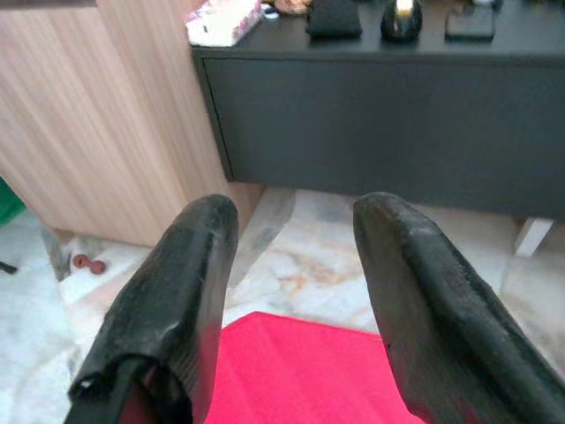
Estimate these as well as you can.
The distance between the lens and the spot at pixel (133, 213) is 88 cm.
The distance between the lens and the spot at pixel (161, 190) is 78 cm.
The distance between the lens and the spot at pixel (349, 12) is 67 cm.
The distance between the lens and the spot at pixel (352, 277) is 95 cm.
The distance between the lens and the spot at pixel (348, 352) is 37 cm.
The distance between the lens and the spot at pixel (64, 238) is 114 cm.
